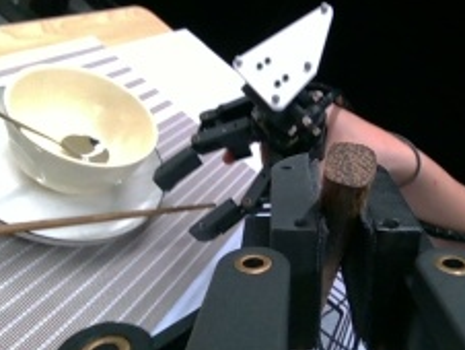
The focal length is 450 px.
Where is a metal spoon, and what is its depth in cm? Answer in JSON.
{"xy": [81, 145], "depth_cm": 39.8}
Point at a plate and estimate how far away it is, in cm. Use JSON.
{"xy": [5, 196], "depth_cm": 35.0}
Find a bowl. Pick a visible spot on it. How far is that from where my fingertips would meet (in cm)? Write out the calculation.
Where the fingertips would meet: at (323, 198), depth ≈ 11.4 cm
Bowl: at (66, 101), depth ≈ 40.4 cm
Forward = object depth − fingertip depth = 40.4 − 11.4 = 29.0 cm
Right of the fingertips ≈ -20.8 cm
Down from the fingertips ≈ -6.8 cm
Straight-line distance = √(forward² + right² + down²) = √(29.0² + (-20.8)² + (-6.8)²) = 36.3 cm
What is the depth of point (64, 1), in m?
1.614
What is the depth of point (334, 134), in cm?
38.1
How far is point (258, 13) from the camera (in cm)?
144.1
